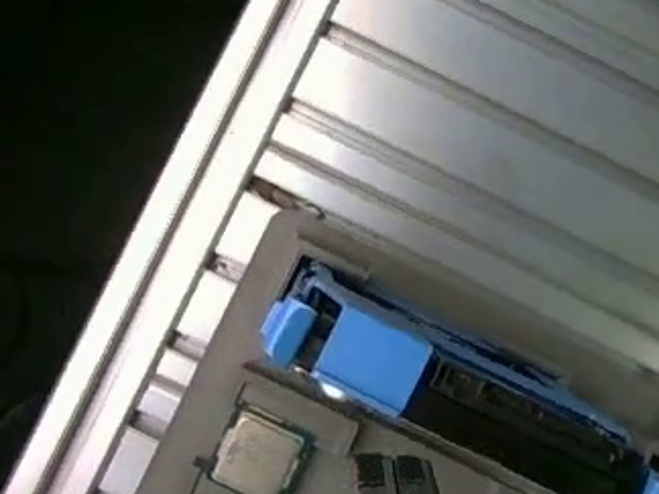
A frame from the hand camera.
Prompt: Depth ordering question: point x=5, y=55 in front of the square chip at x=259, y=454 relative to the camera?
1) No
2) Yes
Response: 1)

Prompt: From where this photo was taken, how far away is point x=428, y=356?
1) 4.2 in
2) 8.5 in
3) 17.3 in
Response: 2)

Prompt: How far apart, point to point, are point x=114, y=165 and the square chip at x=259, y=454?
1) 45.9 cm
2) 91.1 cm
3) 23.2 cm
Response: 2)

